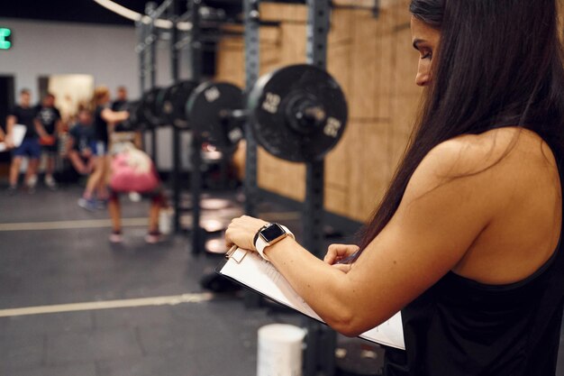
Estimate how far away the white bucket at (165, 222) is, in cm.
522.7
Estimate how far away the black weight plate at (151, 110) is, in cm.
530.1
